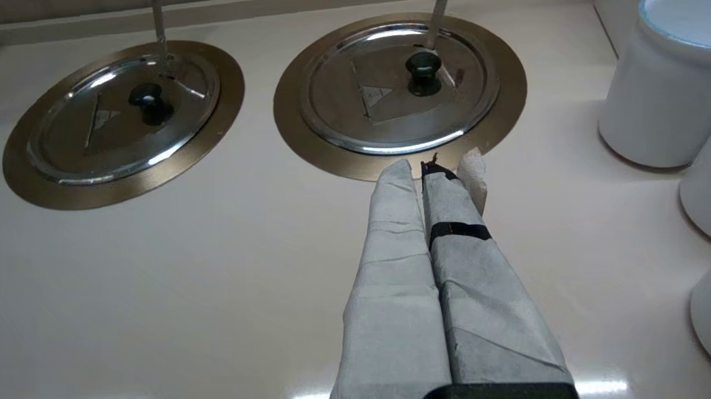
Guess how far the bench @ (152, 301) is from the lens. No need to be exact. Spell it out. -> Fifteen inches
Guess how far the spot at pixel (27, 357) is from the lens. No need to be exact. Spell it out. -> Fourteen inches
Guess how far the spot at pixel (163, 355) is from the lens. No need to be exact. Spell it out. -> Fourteen inches
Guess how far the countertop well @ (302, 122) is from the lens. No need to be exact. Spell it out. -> Nineteen inches
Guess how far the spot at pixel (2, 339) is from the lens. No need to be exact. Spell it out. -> Fifteen inches
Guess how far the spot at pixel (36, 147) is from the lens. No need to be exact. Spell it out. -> Twenty-one inches
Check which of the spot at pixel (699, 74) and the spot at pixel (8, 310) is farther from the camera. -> The spot at pixel (8, 310)
